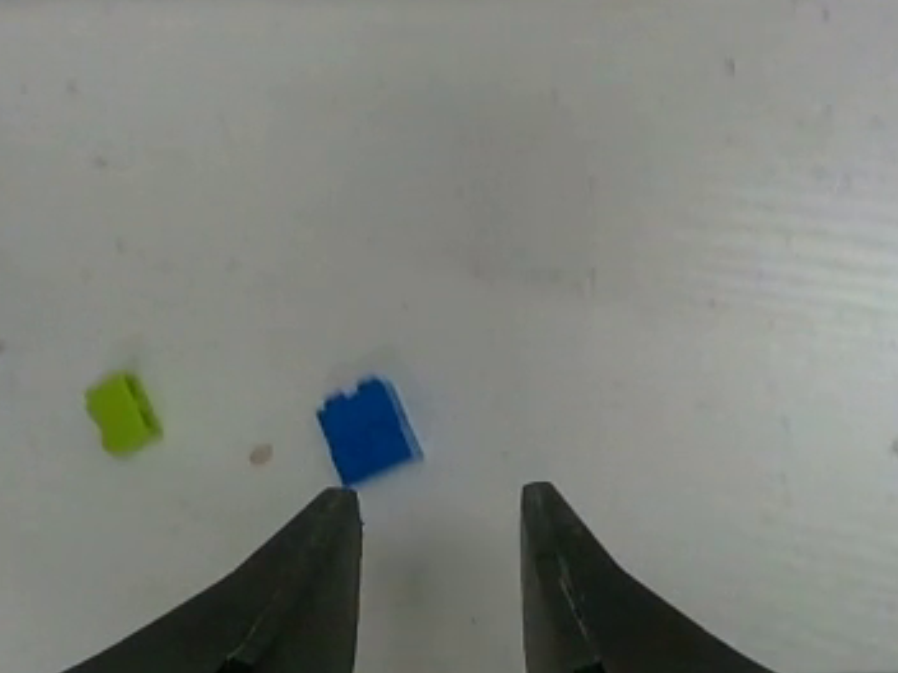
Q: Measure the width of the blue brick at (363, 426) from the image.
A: 1.8 cm.
